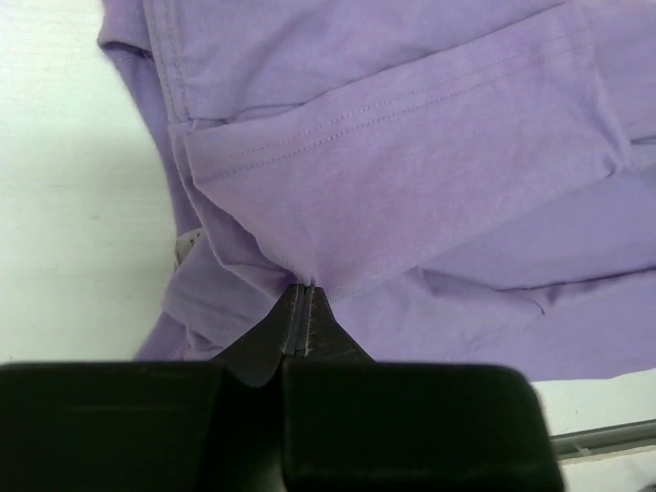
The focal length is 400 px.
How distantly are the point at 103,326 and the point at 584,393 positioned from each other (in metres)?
0.363

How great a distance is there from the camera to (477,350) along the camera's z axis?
25.9cm

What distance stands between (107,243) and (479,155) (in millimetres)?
184

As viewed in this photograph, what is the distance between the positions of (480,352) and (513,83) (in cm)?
16.2

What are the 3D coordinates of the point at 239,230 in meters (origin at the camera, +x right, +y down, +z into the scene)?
(-0.035, -0.008, 0.173)

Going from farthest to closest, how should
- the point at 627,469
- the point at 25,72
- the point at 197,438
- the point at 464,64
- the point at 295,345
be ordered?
the point at 627,469 > the point at 464,64 > the point at 25,72 > the point at 295,345 > the point at 197,438

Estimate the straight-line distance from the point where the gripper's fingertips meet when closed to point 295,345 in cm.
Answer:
6.1

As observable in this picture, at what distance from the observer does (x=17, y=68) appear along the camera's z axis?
152mm

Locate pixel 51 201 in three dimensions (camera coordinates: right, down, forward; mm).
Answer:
(-118, -21, 175)

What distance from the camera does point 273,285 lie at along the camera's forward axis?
16.9cm

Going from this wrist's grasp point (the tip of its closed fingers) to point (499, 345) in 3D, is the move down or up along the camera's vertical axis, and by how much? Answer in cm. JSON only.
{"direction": "down", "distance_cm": 4.6}

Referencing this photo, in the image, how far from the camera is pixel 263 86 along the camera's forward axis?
0.169 m

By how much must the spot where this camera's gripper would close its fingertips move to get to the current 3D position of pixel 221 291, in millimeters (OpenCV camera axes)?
(-41, 3, 41)

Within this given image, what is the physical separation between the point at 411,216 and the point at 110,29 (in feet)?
0.473

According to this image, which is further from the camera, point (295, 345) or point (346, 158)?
point (346, 158)

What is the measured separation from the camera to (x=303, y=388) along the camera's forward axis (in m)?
0.034

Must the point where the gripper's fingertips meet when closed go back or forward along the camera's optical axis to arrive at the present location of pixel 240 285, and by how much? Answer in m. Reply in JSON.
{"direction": "forward", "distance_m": 0.040}

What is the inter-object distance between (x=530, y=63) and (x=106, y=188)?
20.5cm

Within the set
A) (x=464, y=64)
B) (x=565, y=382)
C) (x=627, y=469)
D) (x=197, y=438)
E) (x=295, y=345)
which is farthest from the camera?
(x=627, y=469)

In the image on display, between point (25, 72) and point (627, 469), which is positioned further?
point (627, 469)

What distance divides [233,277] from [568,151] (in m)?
0.181

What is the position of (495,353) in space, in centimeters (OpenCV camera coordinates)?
(11.6, 6.8, 26.5)

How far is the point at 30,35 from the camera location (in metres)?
0.149

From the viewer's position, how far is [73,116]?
16.3 centimetres

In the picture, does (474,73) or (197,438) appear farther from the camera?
(474,73)

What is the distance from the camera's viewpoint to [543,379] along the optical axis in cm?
29.0

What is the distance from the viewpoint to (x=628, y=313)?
0.903ft
